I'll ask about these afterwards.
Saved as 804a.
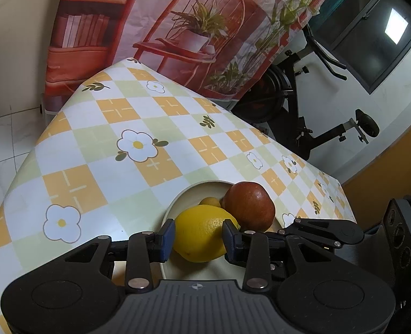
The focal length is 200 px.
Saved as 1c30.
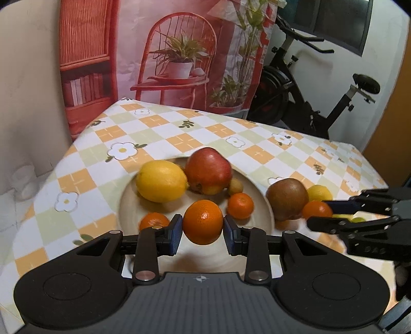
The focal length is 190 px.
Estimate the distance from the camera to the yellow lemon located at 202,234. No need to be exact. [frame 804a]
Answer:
16 cm
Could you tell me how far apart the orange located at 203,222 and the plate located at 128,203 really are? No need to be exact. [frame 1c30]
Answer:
13 cm
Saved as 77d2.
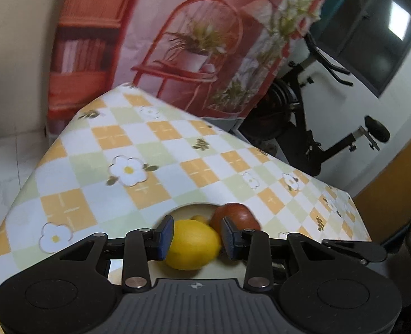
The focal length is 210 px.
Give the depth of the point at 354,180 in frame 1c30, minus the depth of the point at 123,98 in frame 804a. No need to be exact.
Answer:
10 cm
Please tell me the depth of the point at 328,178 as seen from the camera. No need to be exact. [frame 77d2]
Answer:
147 cm
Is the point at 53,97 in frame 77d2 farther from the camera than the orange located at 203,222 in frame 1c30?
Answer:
Yes
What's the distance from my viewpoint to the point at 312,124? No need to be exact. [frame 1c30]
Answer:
116 cm
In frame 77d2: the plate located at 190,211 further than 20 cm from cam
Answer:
Yes
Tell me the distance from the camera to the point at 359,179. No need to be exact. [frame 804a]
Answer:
84 cm
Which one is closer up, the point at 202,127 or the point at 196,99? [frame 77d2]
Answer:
The point at 202,127
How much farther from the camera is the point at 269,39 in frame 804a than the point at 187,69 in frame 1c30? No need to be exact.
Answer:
13 cm
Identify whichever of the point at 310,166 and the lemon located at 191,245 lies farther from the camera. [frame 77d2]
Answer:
The point at 310,166
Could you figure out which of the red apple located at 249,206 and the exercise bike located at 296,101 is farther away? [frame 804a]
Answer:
The exercise bike
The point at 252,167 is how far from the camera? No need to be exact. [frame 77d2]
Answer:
45 cm
